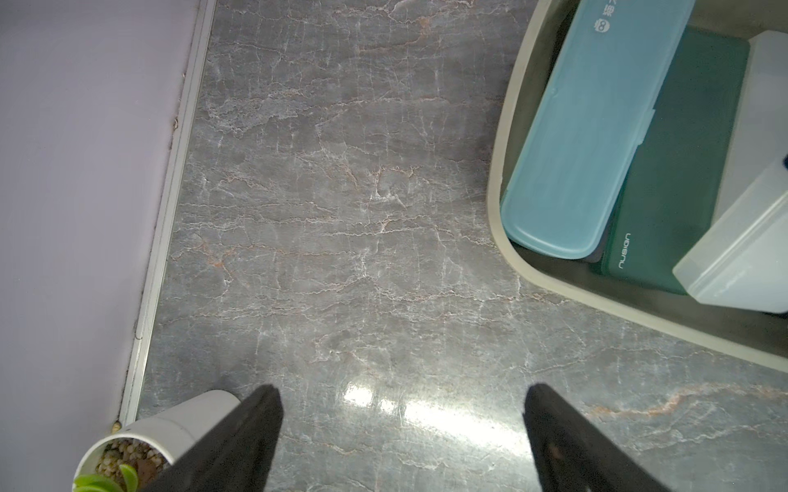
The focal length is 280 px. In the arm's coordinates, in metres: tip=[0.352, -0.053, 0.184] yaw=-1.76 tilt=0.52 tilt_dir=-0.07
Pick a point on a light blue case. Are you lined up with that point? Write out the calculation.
Light blue case: at (595, 111)
Going straight down, the gripper lands at: (408, 306)
Gap right in the picture ≈ 0.141 m
Gap up in the picture ≈ 0.147 m
Picture right, in the arm's axes = (cos(yaw), sin(yaw)) = (cos(-1.76), sin(-1.76)) = (-0.188, -0.982)
Picture up, in the arm's axes = (-sin(yaw), cos(yaw)) = (0.982, -0.188)
Move = gap right × picture right + gap up × picture up = 0.141 × (-0.188, -0.982) + 0.147 × (0.982, -0.188) = (0.118, -0.166) m
Goal = tip + move = (0.352, -0.053) + (0.118, -0.166) = (0.470, -0.219) m
Distance to move = √(0.118² + (-0.166)²) = 0.204 m
Lined up (within 0.02 m)? 0.204 ≥ 0.02, so no
